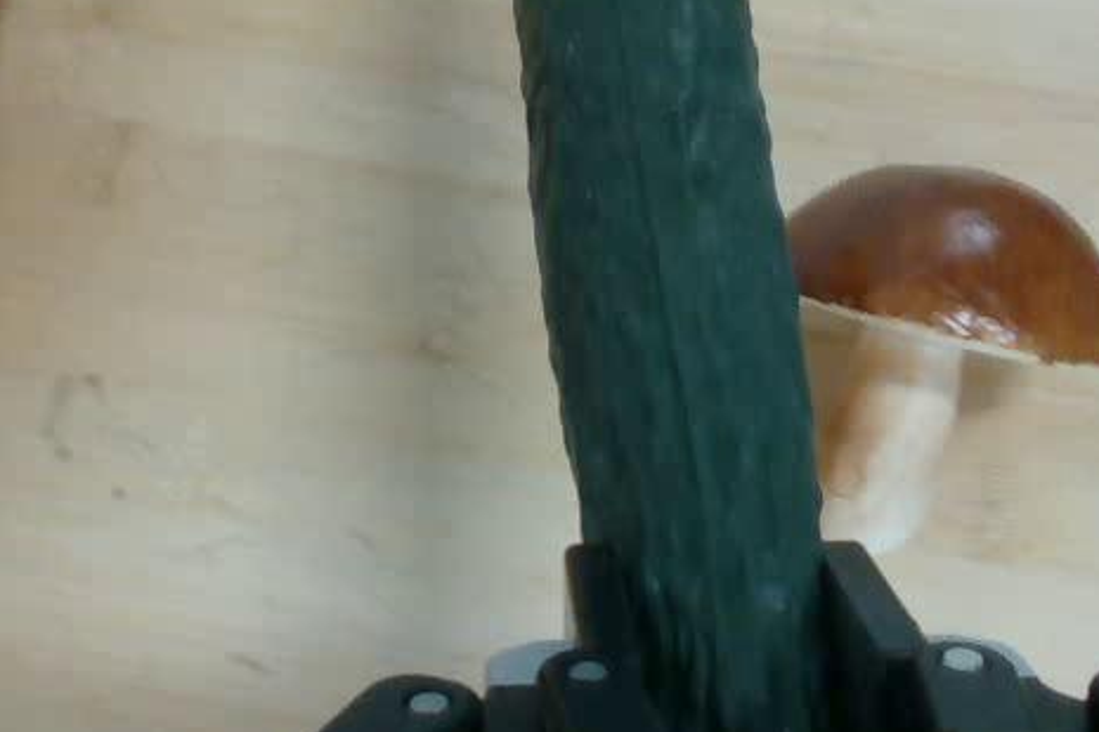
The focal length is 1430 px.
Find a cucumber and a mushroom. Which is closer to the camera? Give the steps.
Cucumber: pixel (670, 298), depth ~ 18.2 cm
Mushroom: pixel (953, 263), depth ~ 28.8 cm
Depths: 18.2 < 28.8
Closer to the camera: cucumber
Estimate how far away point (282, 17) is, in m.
0.36
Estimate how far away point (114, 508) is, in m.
0.33
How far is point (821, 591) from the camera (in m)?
0.18
